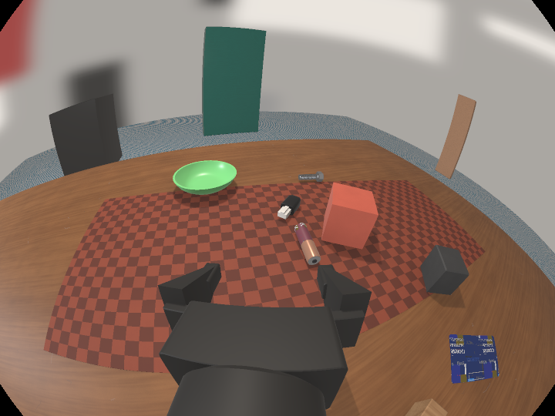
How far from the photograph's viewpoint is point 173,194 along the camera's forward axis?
27.7 centimetres

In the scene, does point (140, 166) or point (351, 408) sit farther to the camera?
point (140, 166)

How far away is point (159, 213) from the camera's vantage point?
0.781 feet

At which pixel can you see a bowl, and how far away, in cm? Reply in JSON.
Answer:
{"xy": [204, 176], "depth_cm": 31.9}

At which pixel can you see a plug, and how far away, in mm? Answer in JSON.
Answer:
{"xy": [289, 206], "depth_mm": 256}

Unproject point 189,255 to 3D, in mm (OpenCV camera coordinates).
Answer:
(-90, 48, 191)

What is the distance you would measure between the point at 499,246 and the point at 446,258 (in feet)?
0.953

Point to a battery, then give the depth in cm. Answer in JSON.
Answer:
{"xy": [307, 244], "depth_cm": 20.3}

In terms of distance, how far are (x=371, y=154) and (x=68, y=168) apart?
95.11 inches

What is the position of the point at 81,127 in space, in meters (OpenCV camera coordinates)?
(-1.751, -0.719, 1.119)

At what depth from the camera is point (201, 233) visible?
22.0cm

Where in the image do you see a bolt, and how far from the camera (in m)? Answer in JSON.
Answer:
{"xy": [316, 176], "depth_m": 0.340}

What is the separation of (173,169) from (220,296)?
0.916 ft

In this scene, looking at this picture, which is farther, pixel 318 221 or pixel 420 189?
pixel 420 189

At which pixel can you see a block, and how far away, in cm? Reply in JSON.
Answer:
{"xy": [443, 270], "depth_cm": 15.0}

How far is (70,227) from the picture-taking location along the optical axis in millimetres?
187

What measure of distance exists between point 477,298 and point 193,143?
2.623 m

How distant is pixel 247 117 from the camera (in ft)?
8.662

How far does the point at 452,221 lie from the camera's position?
0.951ft

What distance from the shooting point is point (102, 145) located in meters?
1.321

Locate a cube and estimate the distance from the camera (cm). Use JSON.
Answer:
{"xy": [349, 216], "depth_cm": 20.2}

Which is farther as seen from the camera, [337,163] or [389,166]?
[389,166]

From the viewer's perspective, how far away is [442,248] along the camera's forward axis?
17.2 centimetres
